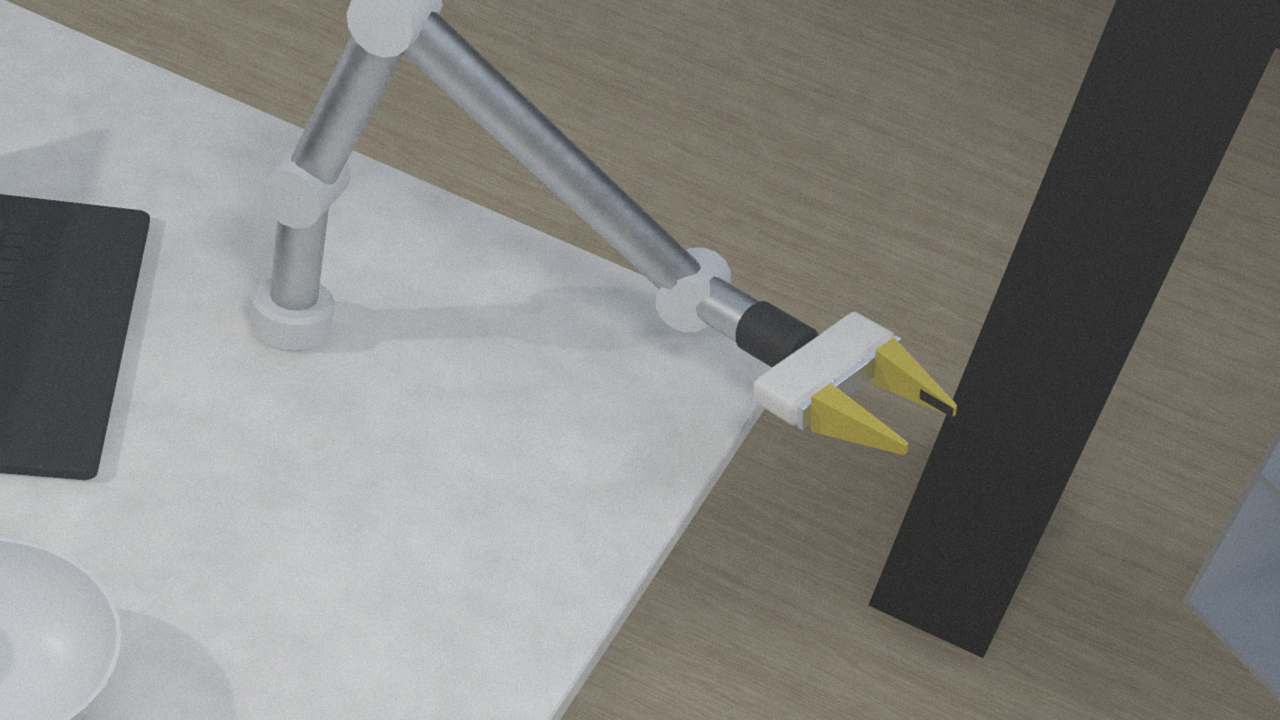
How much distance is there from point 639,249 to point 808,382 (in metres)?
0.185

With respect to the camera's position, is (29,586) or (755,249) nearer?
(29,586)

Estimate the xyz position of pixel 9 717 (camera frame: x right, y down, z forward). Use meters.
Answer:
(-0.412, 0.233, 1.160)

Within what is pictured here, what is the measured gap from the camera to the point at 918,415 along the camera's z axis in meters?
2.746

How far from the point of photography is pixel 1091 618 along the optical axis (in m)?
2.463

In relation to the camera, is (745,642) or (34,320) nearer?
(34,320)

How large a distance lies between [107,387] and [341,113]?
11.40 inches

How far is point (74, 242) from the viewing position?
1549mm

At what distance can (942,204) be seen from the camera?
3.264 metres

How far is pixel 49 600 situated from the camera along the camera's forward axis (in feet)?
3.985

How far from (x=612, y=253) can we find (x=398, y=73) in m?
0.608

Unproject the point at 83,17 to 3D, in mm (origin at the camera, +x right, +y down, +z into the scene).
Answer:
(-988, -608, 3153)

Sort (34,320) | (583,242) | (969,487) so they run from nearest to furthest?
(34,320) → (969,487) → (583,242)

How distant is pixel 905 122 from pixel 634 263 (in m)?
2.085

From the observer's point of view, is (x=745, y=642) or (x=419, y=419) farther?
(x=745, y=642)

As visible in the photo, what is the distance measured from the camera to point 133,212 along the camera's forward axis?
1.600m

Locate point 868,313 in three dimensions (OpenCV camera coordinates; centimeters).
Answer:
(37.8, -7.7, 293.6)

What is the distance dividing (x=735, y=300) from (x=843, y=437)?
0.165 metres

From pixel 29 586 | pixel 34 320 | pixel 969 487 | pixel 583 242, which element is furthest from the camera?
pixel 583 242

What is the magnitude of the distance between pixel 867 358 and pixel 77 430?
626mm

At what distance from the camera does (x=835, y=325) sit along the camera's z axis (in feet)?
4.849

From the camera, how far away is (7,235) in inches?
60.45

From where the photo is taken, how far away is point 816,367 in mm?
1439
